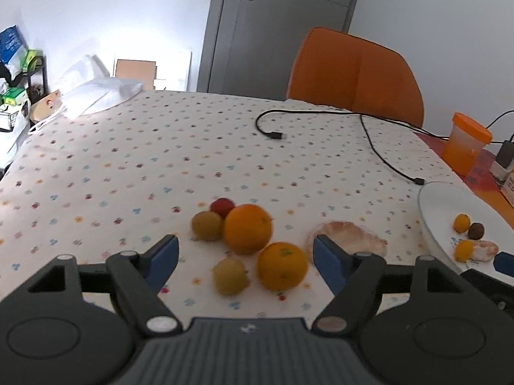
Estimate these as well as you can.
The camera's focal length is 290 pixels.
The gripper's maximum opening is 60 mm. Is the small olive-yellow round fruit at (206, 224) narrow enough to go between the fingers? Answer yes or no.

yes

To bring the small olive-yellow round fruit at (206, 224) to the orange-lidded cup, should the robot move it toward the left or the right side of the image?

right

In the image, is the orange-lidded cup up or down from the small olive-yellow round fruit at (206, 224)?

up

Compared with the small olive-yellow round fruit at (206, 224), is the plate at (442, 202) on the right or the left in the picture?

right

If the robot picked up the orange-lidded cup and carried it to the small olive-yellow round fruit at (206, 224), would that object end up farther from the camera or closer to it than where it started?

closer

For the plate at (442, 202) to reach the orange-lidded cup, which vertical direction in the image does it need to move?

up

